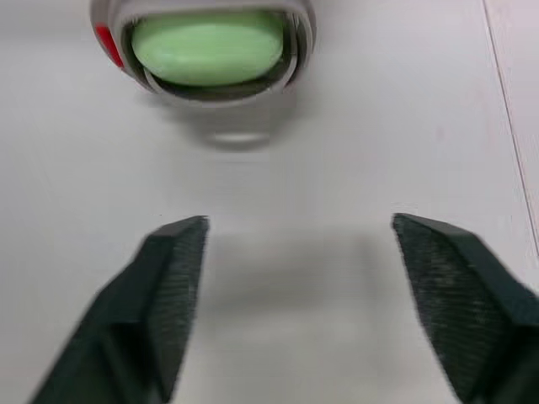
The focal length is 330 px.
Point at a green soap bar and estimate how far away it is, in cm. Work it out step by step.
Pixel: (208, 48)
Endpoints: (134, 52), (282, 46)
Span in the image = √((282 - 134)² + (52 - 46)²) = 148 px
Physical span ≈ 4.4 cm
Depth = focal length · physical span / span in the image = 330 · 4.4 / 148 = 9.8 cm
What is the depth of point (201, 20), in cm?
9.3
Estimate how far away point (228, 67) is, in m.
0.096
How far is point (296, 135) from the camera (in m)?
0.135
